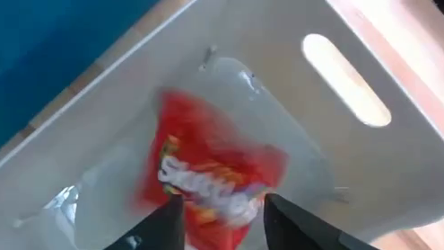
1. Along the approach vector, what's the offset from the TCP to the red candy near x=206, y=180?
roughly 4.4 cm
